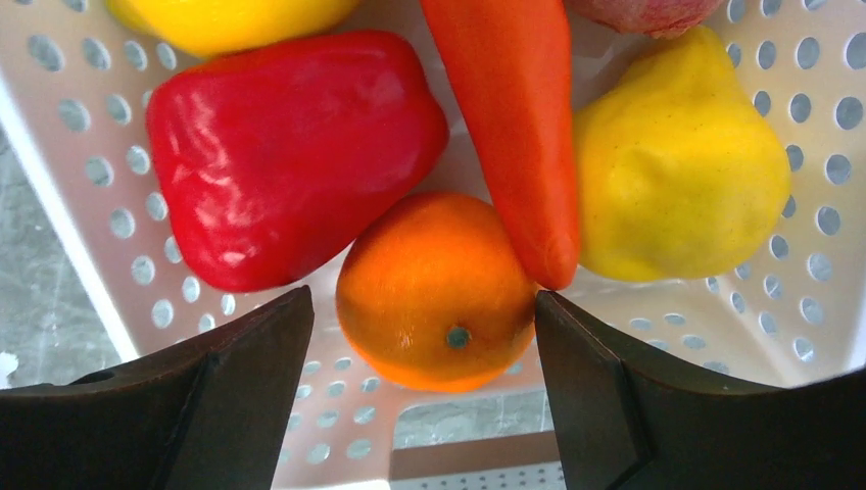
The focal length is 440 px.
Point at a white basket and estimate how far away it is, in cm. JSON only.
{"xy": [765, 322], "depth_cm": 15.5}
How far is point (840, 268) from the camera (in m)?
0.12
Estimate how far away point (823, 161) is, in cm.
12.3
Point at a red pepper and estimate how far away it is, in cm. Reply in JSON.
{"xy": [298, 127], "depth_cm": 12.2}
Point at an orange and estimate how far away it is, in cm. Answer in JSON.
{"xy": [437, 290], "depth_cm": 13.2}
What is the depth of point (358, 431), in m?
0.16
